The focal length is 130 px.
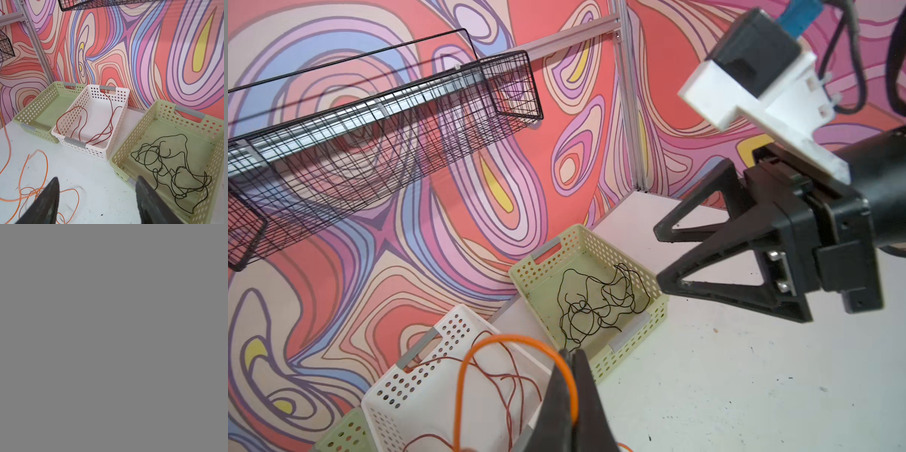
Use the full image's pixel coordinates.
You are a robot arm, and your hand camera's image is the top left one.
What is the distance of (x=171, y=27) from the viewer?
0.386 metres

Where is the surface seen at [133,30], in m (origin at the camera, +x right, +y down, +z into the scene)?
(0.067, -0.259, 0.434)

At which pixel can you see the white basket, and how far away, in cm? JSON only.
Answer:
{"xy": [117, 91], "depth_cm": 56.4}

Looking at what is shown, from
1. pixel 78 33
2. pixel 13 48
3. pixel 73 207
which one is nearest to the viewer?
pixel 73 207

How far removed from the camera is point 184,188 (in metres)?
0.350

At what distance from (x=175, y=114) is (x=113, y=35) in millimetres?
350

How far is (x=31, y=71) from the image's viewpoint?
0.678 m

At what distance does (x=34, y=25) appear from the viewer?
60.7 cm

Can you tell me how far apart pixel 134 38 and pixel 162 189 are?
44.4 centimetres

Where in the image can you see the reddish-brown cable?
(99,136)

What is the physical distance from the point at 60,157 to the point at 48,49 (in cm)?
56.5

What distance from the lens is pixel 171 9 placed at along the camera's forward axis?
36.3 cm

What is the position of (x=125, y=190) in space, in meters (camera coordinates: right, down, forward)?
(0.033, 0.203, 0.359)

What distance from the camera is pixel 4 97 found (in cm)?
58.8

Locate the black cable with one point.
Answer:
(175,168)

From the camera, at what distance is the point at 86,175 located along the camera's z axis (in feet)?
1.269

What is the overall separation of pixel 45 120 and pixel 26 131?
9.0 cm

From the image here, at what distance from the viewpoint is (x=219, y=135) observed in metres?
0.415

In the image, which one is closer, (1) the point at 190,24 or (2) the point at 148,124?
(1) the point at 190,24

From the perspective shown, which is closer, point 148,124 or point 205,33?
point 205,33
